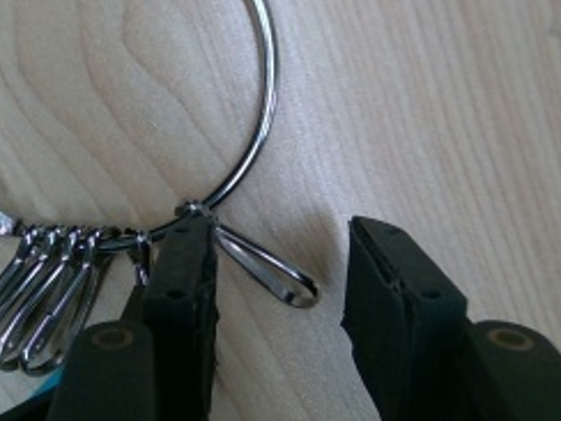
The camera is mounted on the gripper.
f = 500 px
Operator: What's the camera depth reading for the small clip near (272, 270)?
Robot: 4.8 inches
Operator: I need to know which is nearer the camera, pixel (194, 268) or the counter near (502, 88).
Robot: pixel (194, 268)
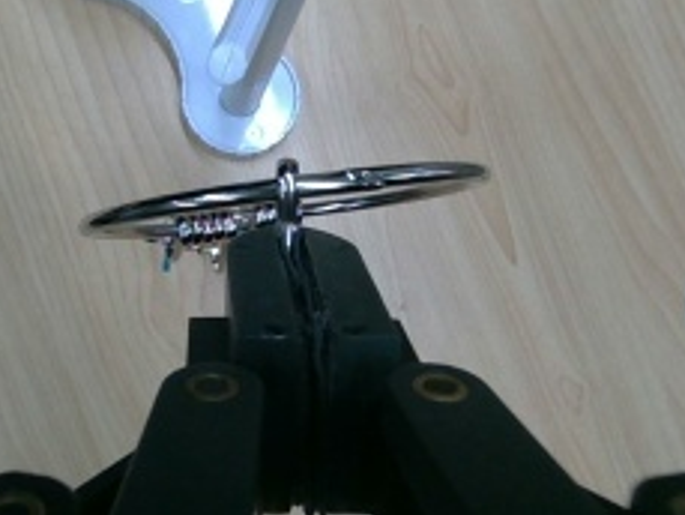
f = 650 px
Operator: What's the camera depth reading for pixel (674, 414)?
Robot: 14.8 inches
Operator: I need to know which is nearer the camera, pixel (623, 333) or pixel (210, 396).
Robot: pixel (210, 396)
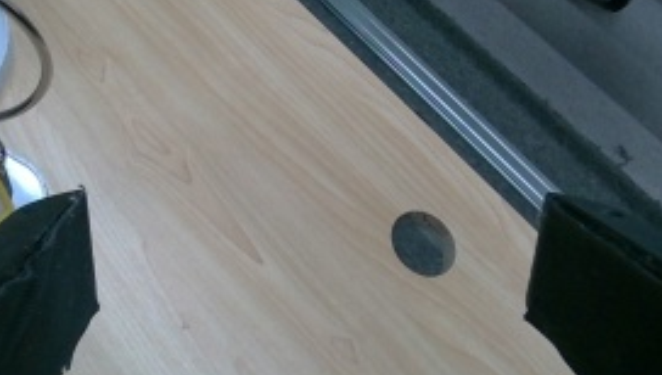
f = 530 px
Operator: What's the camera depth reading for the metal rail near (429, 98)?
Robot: 47.1 inches
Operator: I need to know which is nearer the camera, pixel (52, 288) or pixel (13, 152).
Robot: pixel (52, 288)
